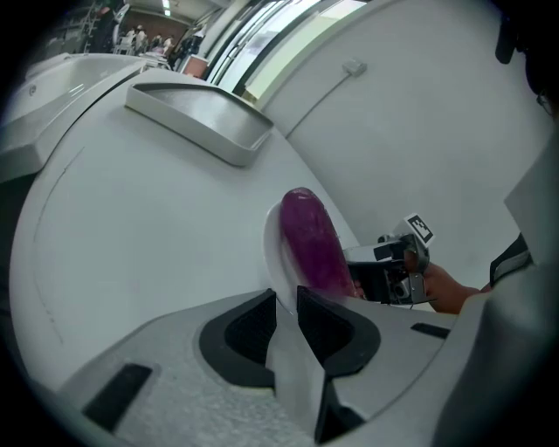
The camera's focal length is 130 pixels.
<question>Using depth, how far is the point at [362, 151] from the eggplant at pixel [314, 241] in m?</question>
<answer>0.594 metres</answer>
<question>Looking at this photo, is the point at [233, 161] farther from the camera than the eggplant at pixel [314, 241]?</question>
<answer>yes</answer>
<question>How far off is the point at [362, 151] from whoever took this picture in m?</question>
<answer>0.492 metres</answer>
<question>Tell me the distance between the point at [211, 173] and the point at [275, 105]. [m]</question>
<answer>0.813 metres</answer>
